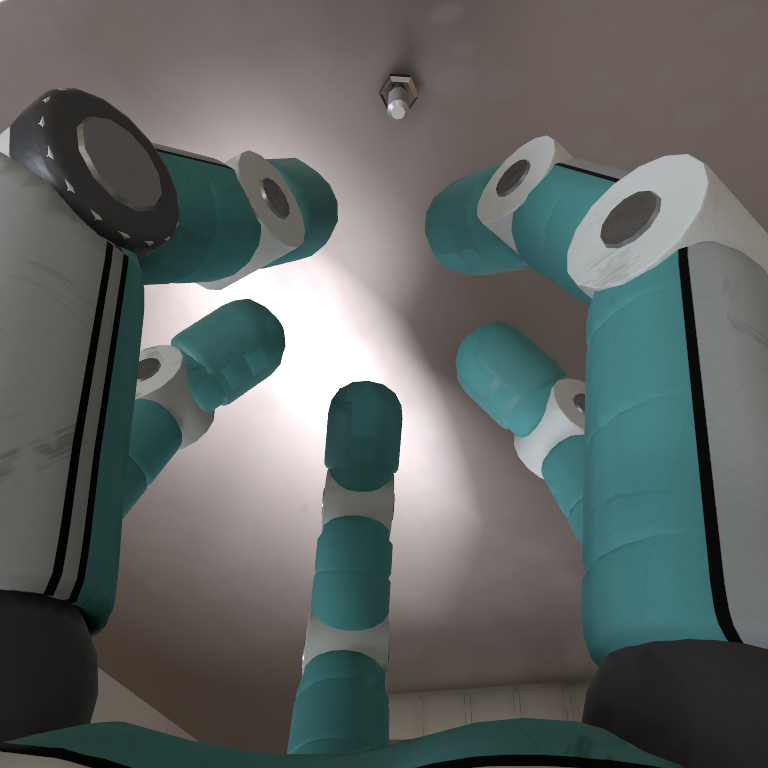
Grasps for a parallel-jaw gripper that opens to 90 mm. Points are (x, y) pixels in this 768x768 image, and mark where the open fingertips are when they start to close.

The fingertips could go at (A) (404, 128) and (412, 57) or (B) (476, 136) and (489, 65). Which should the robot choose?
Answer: A

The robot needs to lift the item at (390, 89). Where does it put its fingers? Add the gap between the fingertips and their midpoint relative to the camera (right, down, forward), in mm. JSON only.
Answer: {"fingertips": [[398, 133], [401, 48]], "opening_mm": 31, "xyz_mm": [6, -109, 248]}

